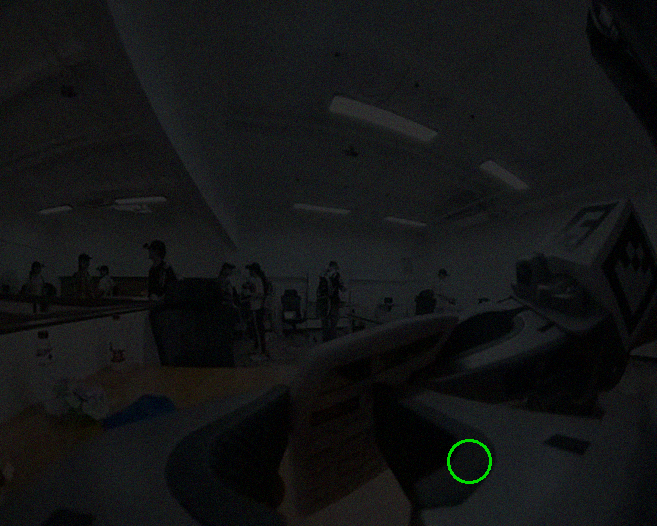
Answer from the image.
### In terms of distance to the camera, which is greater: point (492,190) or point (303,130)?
Point (492,190).

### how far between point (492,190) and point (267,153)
4.71m.

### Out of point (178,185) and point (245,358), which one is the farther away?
Point (245,358).

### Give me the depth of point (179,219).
4.39m.

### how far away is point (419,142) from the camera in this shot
3.12m.

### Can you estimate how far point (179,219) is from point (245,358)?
3.76m.

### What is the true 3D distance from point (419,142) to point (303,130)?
1.89m.

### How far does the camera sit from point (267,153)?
3.35m.

